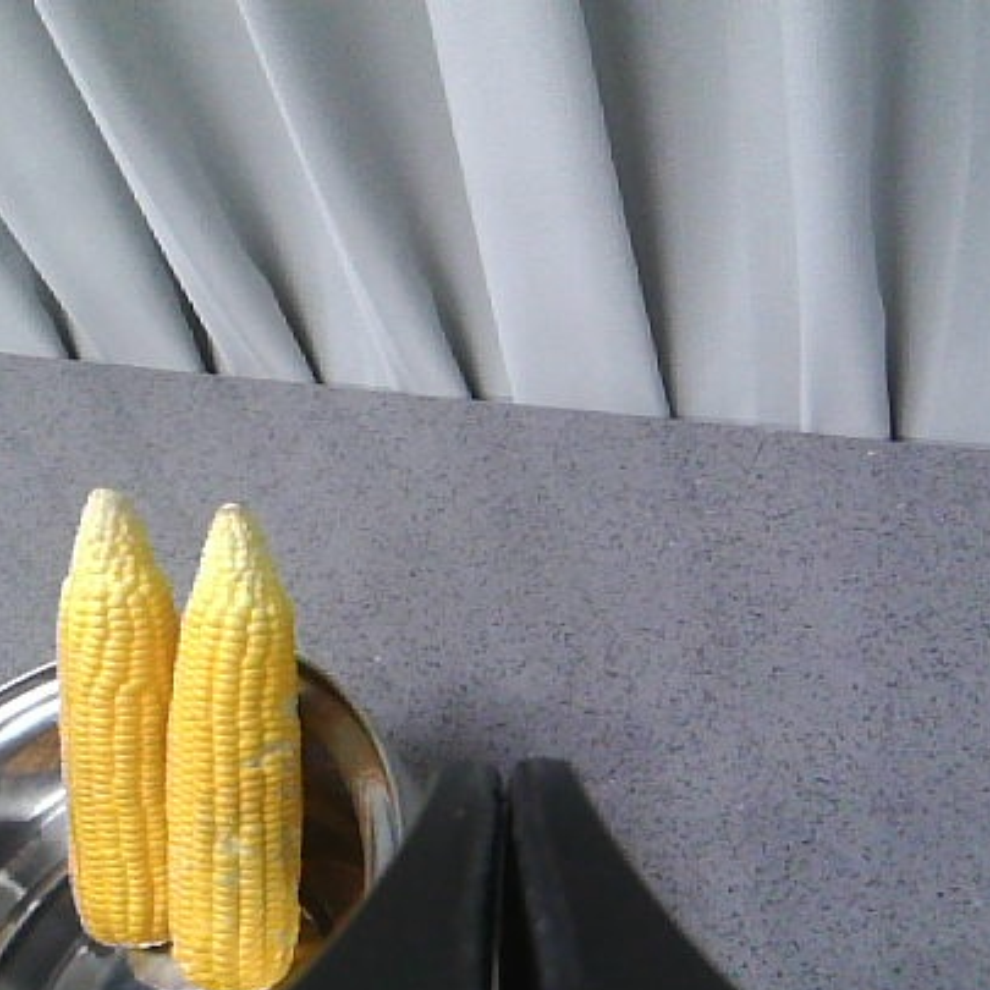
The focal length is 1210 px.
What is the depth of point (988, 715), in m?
0.526
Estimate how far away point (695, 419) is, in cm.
69.8
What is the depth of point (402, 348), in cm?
73.6
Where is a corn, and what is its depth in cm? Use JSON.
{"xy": [118, 605], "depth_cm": 42.5}
